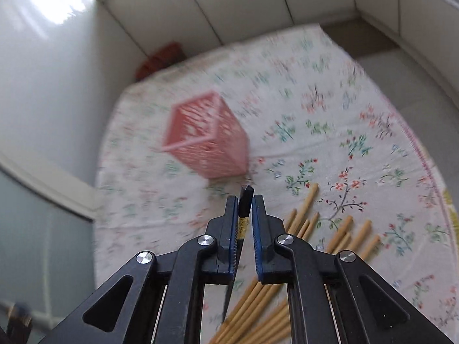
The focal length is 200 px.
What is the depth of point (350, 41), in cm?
78.6
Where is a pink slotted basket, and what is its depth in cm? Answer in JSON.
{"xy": [211, 142], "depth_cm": 21.5}
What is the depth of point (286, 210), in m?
0.225
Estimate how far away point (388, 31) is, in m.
0.661
